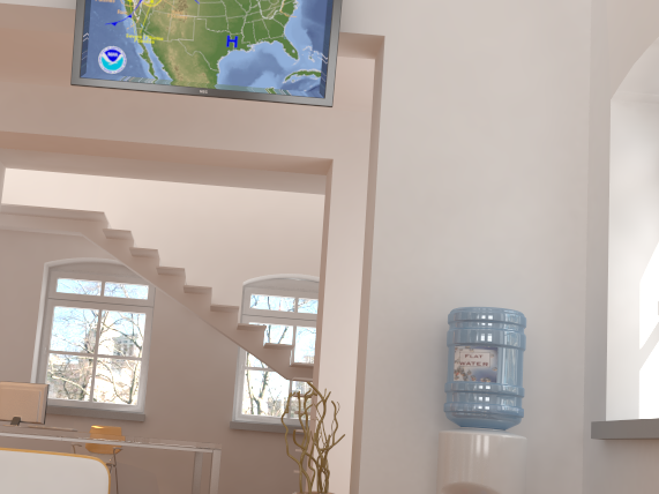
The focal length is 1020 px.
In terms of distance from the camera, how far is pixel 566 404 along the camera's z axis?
5.34 meters

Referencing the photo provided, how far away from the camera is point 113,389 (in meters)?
13.4

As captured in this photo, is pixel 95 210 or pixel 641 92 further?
pixel 95 210

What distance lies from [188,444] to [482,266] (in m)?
4.79

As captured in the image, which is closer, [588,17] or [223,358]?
[588,17]

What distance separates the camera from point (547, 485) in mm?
5249

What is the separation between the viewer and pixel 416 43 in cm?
562

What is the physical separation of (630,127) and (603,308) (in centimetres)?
93

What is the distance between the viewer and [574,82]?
567 cm

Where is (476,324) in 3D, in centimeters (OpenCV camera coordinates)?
(69, 37, 495)

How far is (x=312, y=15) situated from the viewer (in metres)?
5.40

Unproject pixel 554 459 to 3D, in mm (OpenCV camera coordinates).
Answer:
(1127, 1074, 5275)

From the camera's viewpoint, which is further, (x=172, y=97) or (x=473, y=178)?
(x=172, y=97)

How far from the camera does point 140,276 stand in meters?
11.1

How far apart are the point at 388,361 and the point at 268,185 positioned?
5454 mm

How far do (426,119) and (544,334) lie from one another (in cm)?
128

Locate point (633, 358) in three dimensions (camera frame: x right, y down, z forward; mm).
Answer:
(1461, 540, 5104)

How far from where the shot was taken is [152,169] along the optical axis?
10146 mm

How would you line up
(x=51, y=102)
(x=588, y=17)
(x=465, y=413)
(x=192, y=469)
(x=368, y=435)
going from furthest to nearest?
(x=192, y=469) > (x=51, y=102) > (x=588, y=17) > (x=368, y=435) > (x=465, y=413)

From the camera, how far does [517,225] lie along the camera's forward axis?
549cm

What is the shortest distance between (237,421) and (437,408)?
6.38 m

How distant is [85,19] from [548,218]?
2649 mm

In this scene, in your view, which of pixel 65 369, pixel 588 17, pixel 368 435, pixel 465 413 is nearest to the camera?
pixel 465 413
